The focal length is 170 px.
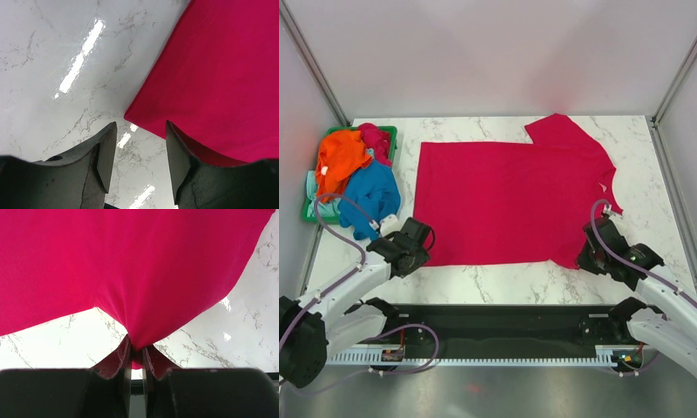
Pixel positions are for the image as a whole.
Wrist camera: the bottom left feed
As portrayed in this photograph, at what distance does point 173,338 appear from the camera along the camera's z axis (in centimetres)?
21.2

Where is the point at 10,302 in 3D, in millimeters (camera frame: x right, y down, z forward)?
(-207, -18, 273)

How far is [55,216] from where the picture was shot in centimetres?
20.1

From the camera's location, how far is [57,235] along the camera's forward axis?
21.0 centimetres

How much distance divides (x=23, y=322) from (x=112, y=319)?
0.167 m

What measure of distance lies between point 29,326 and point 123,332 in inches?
6.62

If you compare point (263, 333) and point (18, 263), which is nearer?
point (263, 333)

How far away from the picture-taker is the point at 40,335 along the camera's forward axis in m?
0.281

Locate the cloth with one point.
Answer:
(139, 261)

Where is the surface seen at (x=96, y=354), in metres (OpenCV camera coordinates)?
(-0.064, 0.061, 0.258)

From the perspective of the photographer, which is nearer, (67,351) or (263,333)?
(263,333)

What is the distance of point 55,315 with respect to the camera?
0.836 feet

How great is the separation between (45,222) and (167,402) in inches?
9.65

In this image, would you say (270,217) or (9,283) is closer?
(270,217)

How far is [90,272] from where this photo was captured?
0.214 metres

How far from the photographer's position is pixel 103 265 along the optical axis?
205 mm

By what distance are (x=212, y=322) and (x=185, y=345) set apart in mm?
43

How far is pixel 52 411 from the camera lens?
0.030 metres
